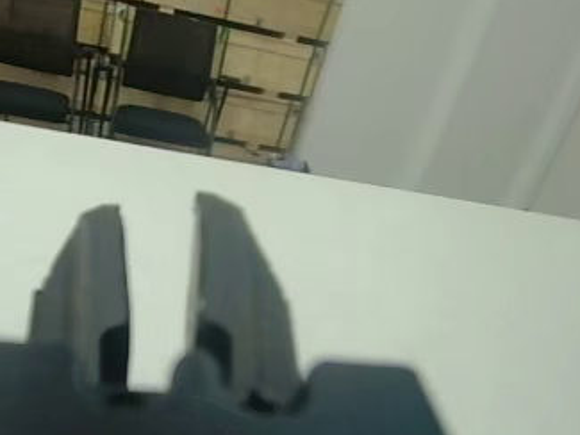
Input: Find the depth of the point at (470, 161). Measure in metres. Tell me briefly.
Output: Roughly 3.10 meters.
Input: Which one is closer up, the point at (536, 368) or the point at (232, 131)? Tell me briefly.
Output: The point at (536, 368), by the look of it.
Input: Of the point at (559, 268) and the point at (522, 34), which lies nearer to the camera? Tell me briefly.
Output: The point at (559, 268), it seems.
